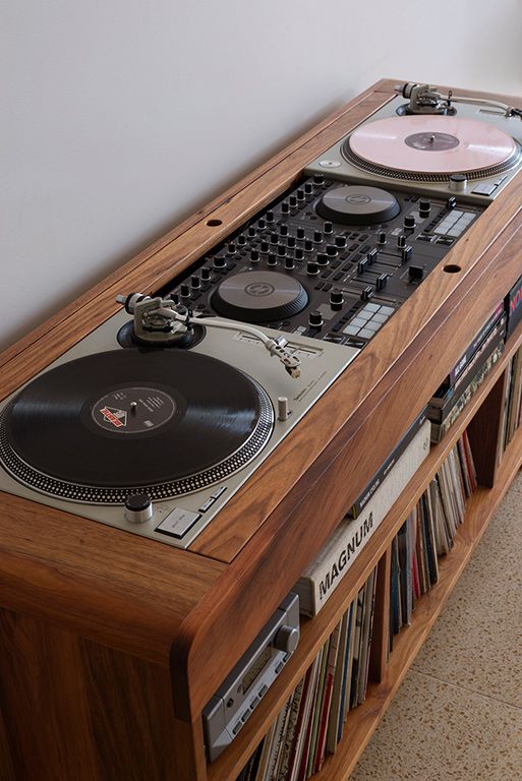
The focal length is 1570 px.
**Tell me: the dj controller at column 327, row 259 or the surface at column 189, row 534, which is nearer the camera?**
surface at column 189, row 534

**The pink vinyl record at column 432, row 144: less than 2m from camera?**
No

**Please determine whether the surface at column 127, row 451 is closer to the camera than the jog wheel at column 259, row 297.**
Yes

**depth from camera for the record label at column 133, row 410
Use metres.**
1.99

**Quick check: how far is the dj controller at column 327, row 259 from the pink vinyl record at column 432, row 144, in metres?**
0.43

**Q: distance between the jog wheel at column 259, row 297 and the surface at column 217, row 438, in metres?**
0.35

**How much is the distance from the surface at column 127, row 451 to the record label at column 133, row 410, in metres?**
0.08

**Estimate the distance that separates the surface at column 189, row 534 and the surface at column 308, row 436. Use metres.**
0.23

